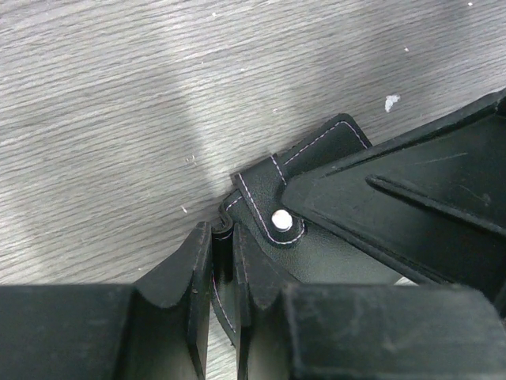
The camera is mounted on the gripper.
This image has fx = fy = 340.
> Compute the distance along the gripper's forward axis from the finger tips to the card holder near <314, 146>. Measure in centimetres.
3.0cm.
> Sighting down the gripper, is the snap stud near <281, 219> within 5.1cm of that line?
Yes.
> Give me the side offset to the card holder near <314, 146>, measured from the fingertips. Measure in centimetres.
Right by 4.2cm.
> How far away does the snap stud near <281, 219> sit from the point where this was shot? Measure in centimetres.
14.5cm.
